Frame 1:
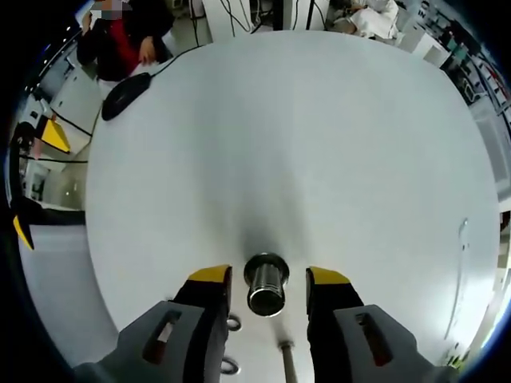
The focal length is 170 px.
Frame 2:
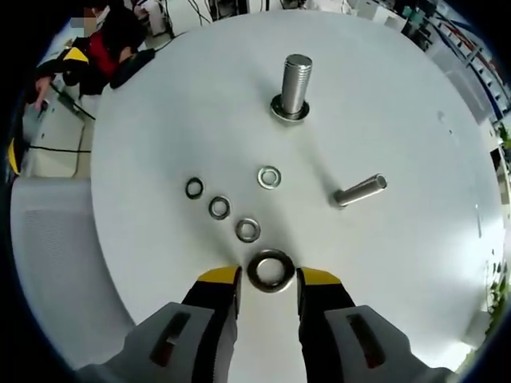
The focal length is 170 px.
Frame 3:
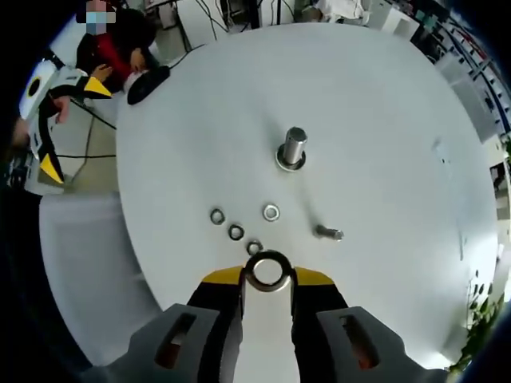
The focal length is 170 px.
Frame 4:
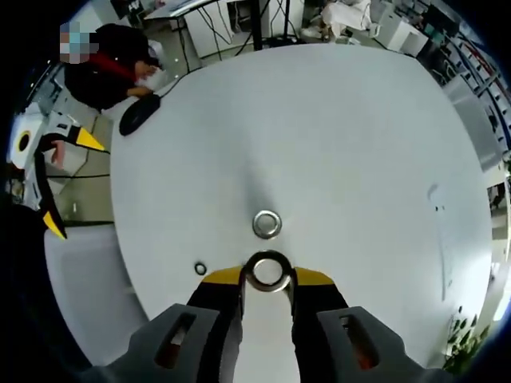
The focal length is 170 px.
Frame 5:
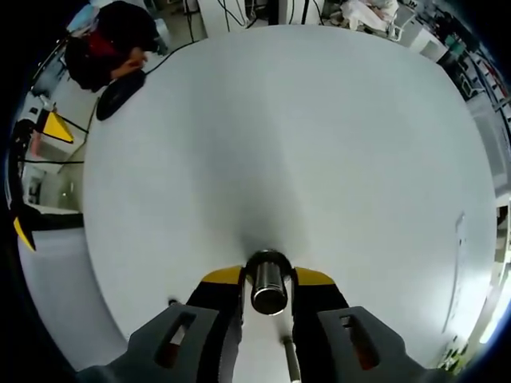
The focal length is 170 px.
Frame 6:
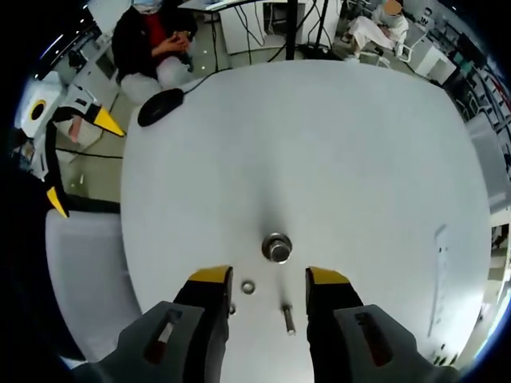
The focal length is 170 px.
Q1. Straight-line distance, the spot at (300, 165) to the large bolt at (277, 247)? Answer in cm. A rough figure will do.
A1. approx. 13 centimetres

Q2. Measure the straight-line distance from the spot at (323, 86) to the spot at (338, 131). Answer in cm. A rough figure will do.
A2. approx. 11 centimetres

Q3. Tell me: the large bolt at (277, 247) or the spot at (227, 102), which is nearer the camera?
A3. the large bolt at (277, 247)

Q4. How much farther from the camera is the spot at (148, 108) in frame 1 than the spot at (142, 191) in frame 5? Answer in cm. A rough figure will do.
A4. 3 centimetres

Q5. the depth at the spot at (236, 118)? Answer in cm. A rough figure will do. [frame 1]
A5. approx. 17 centimetres

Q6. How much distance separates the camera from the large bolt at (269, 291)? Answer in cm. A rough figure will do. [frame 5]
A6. approx. 7 centimetres

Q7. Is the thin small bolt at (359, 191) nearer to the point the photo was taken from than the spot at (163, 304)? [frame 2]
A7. yes

